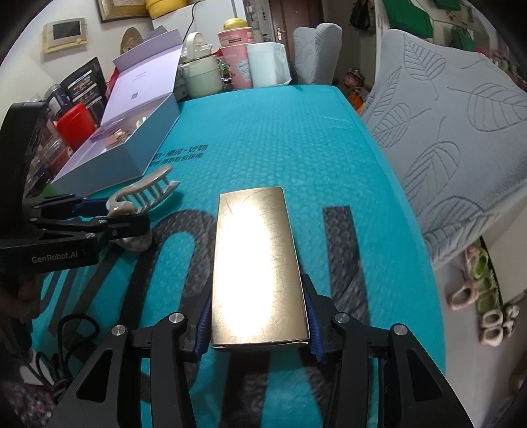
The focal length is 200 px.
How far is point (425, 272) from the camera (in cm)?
11.0
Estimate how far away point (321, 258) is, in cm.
13.8
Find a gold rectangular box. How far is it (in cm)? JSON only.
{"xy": [259, 305], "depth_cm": 8.9}
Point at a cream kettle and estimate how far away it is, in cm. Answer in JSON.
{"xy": [200, 70], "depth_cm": 37.3}
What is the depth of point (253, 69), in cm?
37.2
